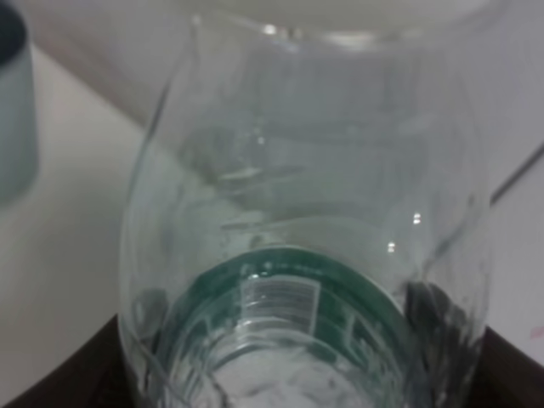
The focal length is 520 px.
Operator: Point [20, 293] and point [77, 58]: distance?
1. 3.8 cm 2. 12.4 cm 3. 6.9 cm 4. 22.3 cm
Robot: 4.
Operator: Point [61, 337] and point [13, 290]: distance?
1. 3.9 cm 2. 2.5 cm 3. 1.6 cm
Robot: 1.
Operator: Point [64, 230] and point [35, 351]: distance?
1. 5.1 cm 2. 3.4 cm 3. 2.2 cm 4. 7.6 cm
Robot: 4.
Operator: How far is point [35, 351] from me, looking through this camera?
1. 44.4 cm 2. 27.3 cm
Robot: 2.
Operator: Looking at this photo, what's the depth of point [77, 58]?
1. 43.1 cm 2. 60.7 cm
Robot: 1.
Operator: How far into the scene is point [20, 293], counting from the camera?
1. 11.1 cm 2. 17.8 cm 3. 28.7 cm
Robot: 3.
